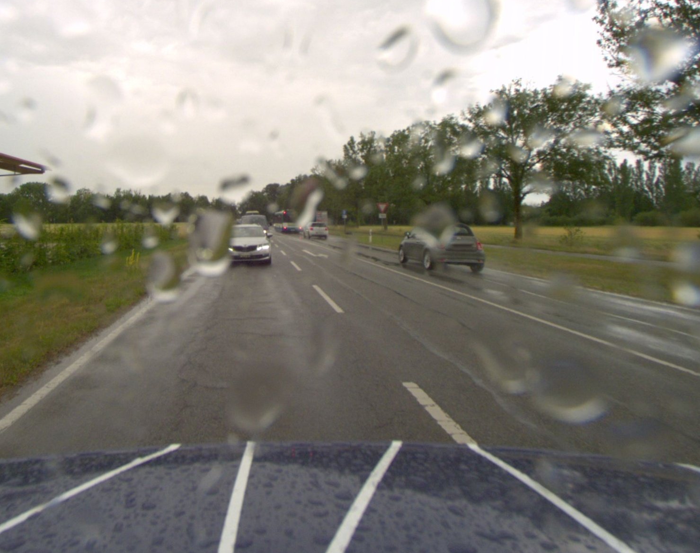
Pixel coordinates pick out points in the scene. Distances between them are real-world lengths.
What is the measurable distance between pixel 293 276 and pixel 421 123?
1450 inches

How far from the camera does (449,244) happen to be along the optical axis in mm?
12630

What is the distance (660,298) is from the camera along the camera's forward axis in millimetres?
11499

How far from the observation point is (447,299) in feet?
30.2

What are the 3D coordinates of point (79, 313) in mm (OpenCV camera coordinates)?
(-5007, 727, 7179)

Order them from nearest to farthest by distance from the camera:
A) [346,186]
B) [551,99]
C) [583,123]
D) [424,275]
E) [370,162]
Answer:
[424,275] < [551,99] < [583,123] < [370,162] < [346,186]

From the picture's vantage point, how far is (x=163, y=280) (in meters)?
10.9

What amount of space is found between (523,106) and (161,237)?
27.4 m

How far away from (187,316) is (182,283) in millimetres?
4011

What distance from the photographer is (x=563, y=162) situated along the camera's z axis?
31.6 m

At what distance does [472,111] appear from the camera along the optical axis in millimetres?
31883

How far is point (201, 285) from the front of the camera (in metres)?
10.6

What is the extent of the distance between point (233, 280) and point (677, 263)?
17903 millimetres

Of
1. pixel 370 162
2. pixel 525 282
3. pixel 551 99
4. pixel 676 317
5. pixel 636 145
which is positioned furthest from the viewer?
pixel 370 162

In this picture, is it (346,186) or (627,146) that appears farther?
(346,186)

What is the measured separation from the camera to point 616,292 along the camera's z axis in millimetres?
11644

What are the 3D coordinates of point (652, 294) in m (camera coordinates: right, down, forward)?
(6.69, 0.30, 11.96)

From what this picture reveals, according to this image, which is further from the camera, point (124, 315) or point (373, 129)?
point (373, 129)

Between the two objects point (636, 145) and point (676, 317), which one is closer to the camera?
point (676, 317)

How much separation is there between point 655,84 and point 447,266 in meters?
12.7

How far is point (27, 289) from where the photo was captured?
35.1ft

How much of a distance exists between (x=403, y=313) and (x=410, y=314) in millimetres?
122

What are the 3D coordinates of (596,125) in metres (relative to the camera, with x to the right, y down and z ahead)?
(15.16, -9.85, 31.04)
